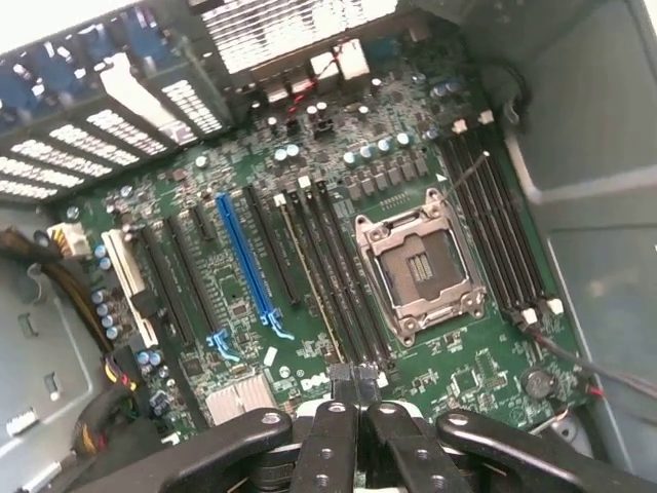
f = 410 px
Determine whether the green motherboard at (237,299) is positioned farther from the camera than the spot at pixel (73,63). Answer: yep
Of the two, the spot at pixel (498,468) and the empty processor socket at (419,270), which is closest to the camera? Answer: the spot at pixel (498,468)
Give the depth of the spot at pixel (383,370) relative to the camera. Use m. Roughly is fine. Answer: 0.29 meters
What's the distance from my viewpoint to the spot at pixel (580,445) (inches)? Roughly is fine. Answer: 13 inches
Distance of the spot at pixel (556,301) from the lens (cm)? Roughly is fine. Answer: 28 centimeters
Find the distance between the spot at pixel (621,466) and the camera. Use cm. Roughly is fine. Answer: 31 centimeters
